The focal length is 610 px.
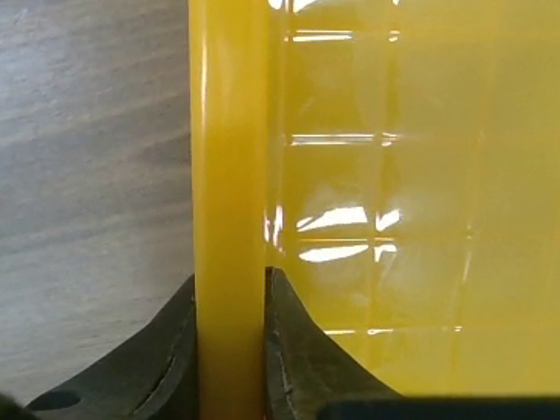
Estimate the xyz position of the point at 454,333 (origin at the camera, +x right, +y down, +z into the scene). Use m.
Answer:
(0.051, 0.036, 0.177)

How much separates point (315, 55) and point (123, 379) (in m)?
0.098

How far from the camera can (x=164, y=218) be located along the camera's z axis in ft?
0.533

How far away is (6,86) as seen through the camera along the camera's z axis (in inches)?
5.82

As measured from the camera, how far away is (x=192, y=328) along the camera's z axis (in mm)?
104

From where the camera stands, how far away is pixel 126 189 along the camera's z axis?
0.522ft

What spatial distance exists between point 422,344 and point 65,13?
13.2 cm

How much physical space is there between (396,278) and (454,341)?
0.090 ft

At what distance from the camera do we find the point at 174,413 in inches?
3.20

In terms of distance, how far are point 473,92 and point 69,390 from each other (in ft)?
0.409

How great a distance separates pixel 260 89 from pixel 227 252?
1.05 inches

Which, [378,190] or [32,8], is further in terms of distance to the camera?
[378,190]

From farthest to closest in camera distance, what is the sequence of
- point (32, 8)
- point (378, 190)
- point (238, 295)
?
point (378, 190) → point (32, 8) → point (238, 295)

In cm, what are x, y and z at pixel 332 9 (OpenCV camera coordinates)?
(1.3, -4.9, 14.9)

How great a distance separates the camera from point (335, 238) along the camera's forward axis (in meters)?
0.166

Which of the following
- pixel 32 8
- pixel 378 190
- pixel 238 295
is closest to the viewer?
pixel 238 295

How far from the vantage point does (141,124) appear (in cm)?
15.5

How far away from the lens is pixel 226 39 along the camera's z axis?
0.092 metres

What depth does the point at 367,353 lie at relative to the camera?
17.7 centimetres

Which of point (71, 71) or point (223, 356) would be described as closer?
point (223, 356)

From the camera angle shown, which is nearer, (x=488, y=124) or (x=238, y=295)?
(x=238, y=295)

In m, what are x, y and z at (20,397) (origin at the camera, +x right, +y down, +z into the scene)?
(-0.076, 0.055, 0.174)

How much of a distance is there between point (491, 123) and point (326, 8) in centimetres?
5.4
